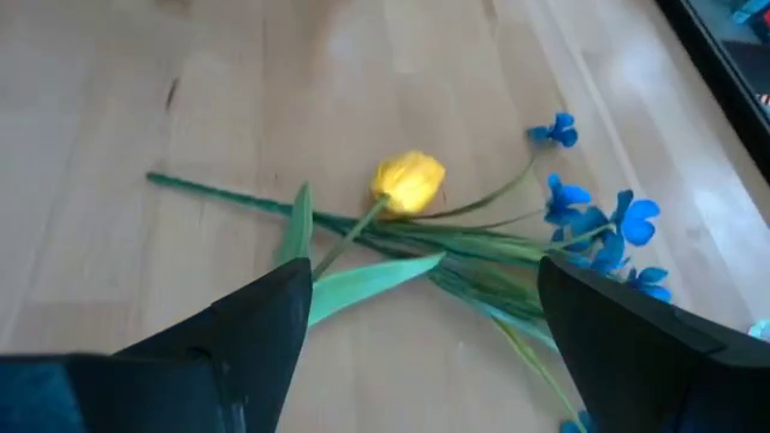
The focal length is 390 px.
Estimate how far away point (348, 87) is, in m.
0.27
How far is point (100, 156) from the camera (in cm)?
20.3
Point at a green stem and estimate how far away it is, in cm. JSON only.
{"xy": [332, 254], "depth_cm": 19.1}
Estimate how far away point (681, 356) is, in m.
0.06
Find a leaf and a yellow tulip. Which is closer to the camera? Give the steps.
Leaf: pixel (343, 289), depth ≈ 17.6 cm
Yellow tulip: pixel (410, 175), depth ≈ 20.9 cm
Compare the depths: 17.6 < 20.9
Answer: leaf
